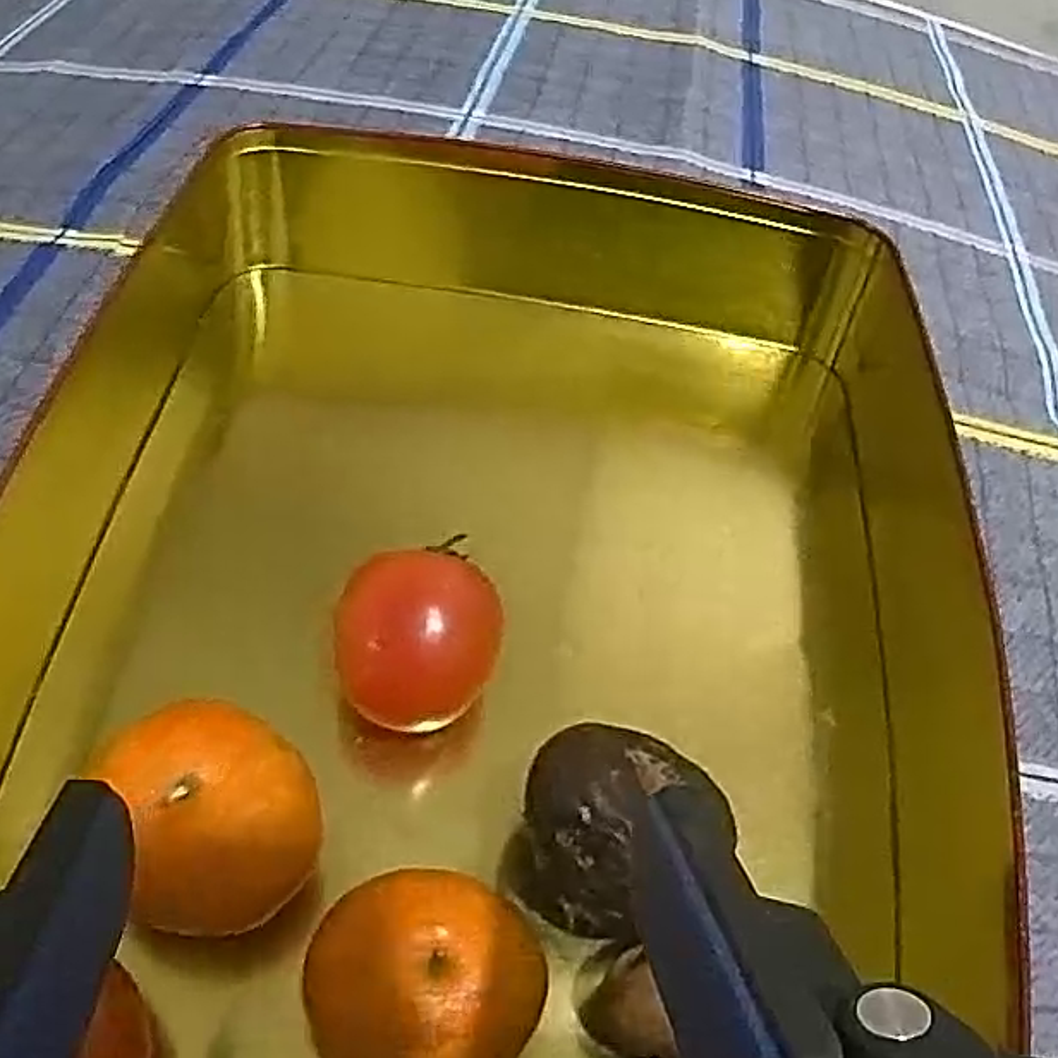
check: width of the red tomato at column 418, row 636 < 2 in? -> yes
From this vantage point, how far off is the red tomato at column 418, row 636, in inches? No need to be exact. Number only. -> 7
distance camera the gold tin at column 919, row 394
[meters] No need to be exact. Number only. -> 0.21
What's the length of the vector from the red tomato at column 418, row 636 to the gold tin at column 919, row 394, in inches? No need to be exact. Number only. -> 5
